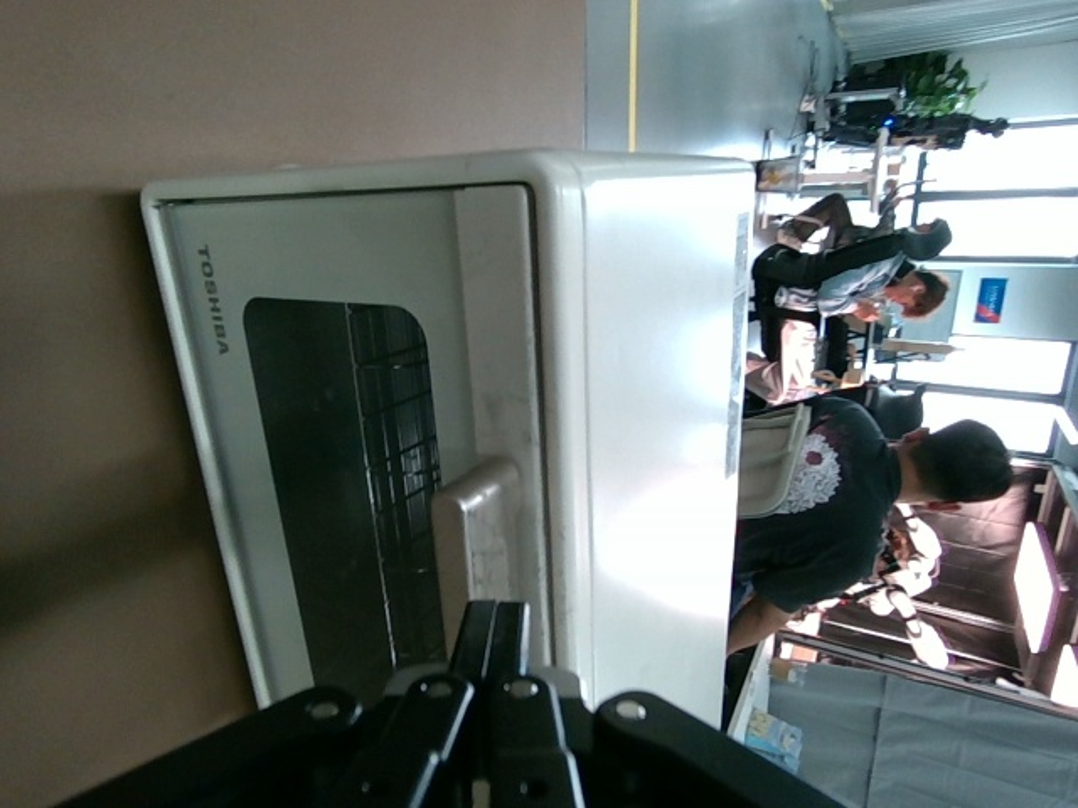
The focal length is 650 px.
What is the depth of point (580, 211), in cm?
16.7
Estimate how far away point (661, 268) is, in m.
0.220
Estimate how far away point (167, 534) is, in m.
0.295
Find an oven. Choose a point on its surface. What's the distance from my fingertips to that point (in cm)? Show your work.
Where the fingertips would meet: at (505, 627), depth ≈ 15.5 cm
Oven: at (462, 366), depth ≈ 19.0 cm
Ahead = object depth − fingertip depth = 19.0 − 15.5 = 3.5 cm
Right of the fingertips ≈ -1.5 cm
Down from the fingertips ≈ -6.5 cm
Distance = √(ahead² + right² + down²) = √(3.5² + (-1.5)² + (-6.5)²) = 7.5 cm
